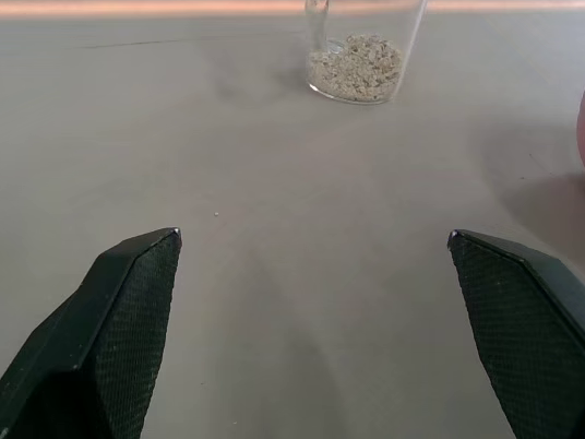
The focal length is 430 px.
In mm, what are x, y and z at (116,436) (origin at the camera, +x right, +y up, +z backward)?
(-26, -32, -64)

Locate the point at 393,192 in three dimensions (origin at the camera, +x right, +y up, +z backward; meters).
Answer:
(0.045, 0.012, -0.196)

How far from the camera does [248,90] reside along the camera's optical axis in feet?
0.79

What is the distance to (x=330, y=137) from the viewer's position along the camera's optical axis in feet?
0.72

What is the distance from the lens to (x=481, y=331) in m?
0.09

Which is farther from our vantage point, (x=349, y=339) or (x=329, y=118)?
(x=329, y=118)

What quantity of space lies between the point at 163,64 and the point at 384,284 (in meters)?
0.18

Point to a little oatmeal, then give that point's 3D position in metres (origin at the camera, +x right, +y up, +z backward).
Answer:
(357, 63), at (0.037, 0.090, -0.250)

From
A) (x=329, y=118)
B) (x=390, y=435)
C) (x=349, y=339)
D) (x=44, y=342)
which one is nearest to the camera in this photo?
(x=44, y=342)

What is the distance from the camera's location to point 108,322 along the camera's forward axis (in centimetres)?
6.2

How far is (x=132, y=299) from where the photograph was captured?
7.1cm

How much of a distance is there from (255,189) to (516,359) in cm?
12.7

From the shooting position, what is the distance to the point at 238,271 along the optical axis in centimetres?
15.3

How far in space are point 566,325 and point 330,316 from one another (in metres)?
0.09

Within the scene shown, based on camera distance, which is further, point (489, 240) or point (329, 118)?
point (329, 118)

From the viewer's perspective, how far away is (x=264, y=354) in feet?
0.43

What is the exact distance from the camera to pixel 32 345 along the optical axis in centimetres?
5.9

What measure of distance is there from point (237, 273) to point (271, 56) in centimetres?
17.4
